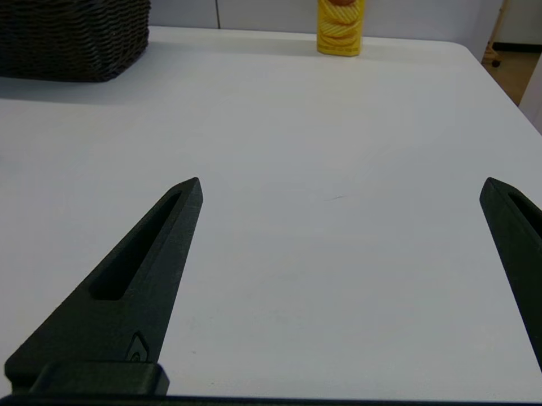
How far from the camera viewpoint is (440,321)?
21.1cm

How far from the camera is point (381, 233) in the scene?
0.875 ft

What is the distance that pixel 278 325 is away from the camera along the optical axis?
0.215 metres

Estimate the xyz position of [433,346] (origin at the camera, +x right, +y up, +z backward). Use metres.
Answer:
(0.093, -0.082, -0.199)

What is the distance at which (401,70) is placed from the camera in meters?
0.506

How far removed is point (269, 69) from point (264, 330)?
15.55 inches

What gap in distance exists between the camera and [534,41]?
259.1 centimetres

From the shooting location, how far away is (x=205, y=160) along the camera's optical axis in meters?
0.343

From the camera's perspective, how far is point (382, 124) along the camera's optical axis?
15.31 inches

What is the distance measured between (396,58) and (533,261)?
0.526m

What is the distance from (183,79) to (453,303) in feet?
1.359

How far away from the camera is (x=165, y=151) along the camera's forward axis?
35.6 cm

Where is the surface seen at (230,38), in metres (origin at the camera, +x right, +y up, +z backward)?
(-0.066, 0.274, -0.613)

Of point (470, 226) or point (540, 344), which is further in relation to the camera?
point (470, 226)

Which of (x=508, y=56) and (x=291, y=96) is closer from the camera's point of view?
(x=291, y=96)

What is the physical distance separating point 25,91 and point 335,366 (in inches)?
18.38

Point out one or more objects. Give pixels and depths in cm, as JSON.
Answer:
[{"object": "yellow box", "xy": [341, 27], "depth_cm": 52.3}]

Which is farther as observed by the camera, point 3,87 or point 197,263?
point 3,87
